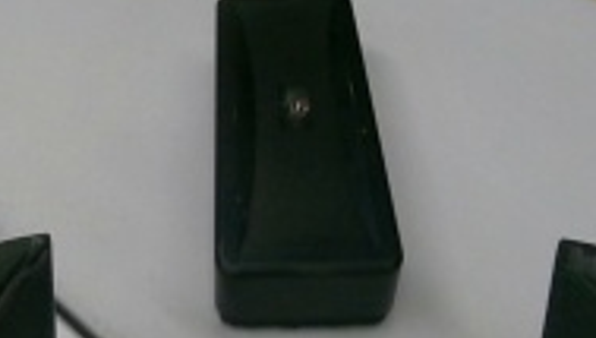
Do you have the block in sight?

Yes.

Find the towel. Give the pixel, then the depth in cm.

I'd need a view that shows the towel, and this one doesn't.

